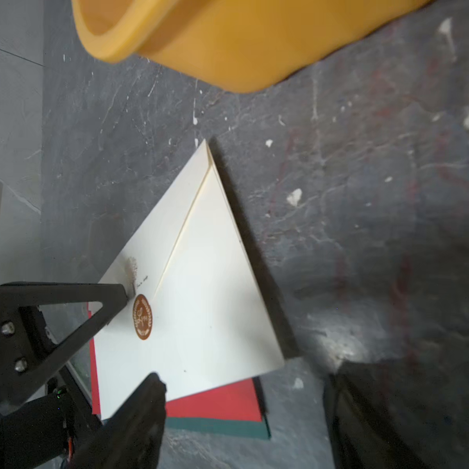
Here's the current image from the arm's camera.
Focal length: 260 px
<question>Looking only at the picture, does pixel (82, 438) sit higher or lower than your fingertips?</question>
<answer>Lower</answer>
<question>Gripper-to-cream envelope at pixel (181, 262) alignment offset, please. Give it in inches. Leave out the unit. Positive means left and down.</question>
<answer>[+1.6, -0.2]</answer>
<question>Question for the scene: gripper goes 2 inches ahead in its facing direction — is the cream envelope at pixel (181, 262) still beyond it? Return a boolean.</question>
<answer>True</answer>
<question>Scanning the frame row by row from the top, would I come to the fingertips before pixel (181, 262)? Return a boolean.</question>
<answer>False</answer>
